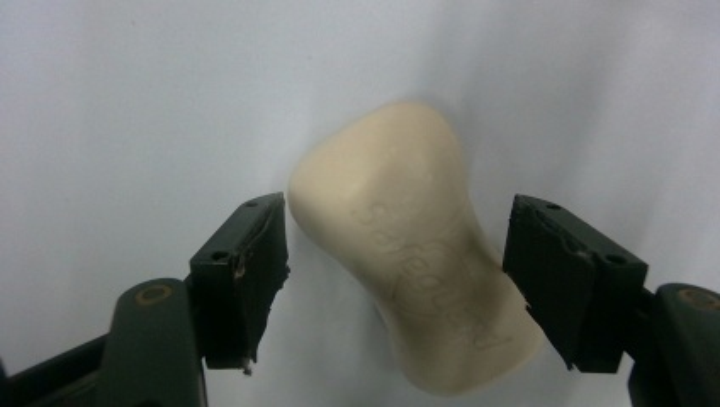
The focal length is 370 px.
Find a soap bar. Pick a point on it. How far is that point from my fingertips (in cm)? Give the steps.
Where the fingertips would meet: pixel (388, 224), depth ≈ 11.2 cm
Soap bar: pixel (416, 246), depth ≈ 10.0 cm
Ahead = object depth − fingertip depth = 10.0 − 11.2 = -1.2 cm
Right of the fingertips ≈ 0.7 cm
Down from the fingertips ≈ 0.5 cm
Straight-line distance = √(ahead² + right² + down²) = √((-1.2)² + 0.7² + 0.5²) = 1.5 cm
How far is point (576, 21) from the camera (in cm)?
11.7
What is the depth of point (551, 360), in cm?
14.8
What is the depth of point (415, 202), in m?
0.10
